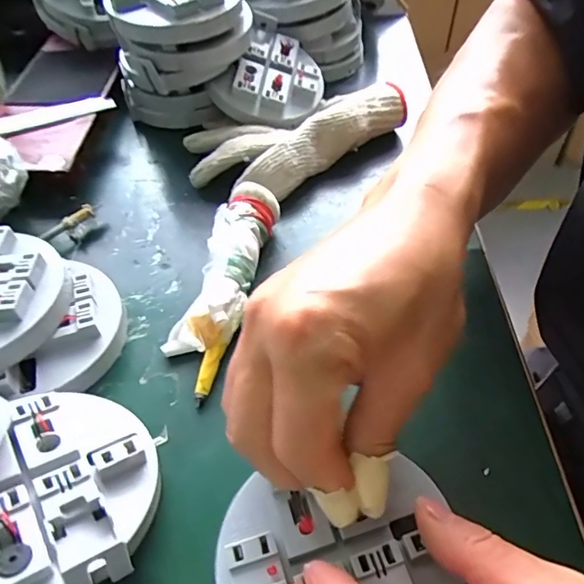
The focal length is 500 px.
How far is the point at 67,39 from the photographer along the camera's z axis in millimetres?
513

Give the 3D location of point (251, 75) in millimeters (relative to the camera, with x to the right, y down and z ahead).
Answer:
(-33, -182, 435)

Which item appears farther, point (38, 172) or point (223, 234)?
point (38, 172)

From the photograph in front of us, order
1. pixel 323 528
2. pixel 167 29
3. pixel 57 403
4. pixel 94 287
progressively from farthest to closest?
pixel 167 29
pixel 94 287
pixel 57 403
pixel 323 528

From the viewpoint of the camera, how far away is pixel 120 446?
23.2 centimetres

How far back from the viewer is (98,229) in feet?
1.240

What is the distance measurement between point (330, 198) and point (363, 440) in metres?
0.236

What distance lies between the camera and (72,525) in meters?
0.211

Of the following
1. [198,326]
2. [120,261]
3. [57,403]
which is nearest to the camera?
[57,403]

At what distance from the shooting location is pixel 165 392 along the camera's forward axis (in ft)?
0.921

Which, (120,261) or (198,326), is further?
(120,261)

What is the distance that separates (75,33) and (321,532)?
49.9 centimetres

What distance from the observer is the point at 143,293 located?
33.3 centimetres

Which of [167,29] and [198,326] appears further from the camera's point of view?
[167,29]

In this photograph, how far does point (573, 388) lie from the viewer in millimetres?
265

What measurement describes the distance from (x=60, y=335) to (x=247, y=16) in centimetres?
29.8

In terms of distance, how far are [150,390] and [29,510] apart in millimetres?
88

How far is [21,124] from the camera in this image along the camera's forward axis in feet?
1.390

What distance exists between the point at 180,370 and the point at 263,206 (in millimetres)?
123

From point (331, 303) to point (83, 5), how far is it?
1.486 ft

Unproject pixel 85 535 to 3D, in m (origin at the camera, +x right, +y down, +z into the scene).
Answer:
(-0.085, 0.100, 0.207)

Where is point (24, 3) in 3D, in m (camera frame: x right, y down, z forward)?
(-0.310, -0.335, 0.627)

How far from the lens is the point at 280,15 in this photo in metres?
0.469
